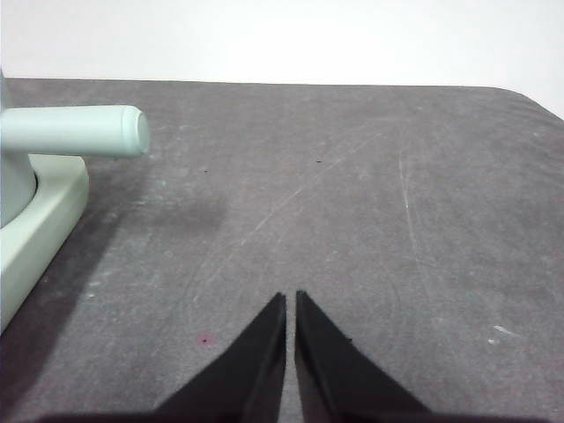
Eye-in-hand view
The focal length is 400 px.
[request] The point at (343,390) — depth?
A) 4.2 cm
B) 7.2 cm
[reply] B) 7.2 cm
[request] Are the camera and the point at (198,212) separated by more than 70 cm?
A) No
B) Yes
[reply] A) No
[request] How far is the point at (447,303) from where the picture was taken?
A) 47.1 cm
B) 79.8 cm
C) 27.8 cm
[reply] C) 27.8 cm
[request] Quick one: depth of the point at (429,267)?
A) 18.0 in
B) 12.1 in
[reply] B) 12.1 in
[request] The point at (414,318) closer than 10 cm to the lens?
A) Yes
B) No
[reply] B) No
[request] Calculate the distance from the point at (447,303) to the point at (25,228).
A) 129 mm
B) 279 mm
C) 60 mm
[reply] B) 279 mm
